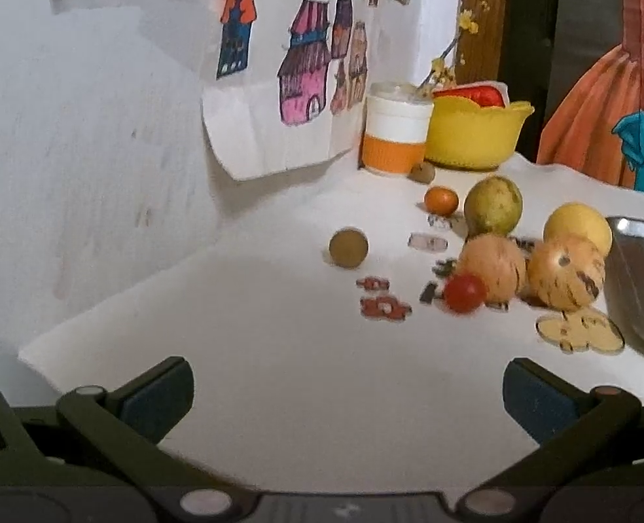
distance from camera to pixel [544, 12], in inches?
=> It's 33.0 inches away.
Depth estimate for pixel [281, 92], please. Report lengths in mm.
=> The depth is 383 millimetres.
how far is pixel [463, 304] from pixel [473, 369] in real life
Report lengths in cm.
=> Just about 5.5 centimetres.
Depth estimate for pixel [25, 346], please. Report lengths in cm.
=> Looks like 20.9 centimetres.
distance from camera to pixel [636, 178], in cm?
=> Its depth is about 89.0 centimetres.
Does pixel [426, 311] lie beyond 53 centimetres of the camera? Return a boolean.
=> False
